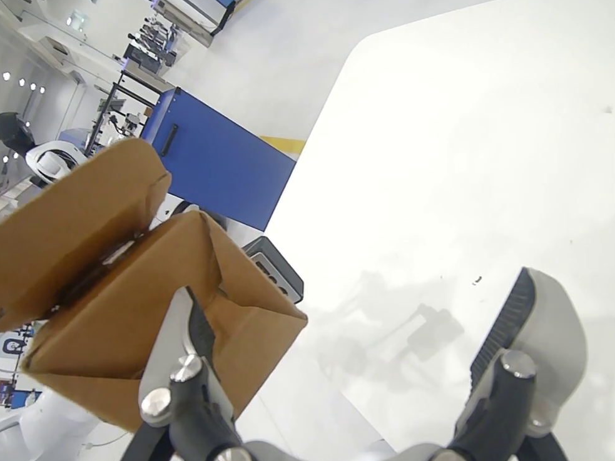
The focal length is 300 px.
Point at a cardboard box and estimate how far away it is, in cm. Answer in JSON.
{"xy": [51, 263], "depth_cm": 9.0}
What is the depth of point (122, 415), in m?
0.109
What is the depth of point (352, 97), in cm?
59.2
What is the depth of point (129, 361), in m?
0.114
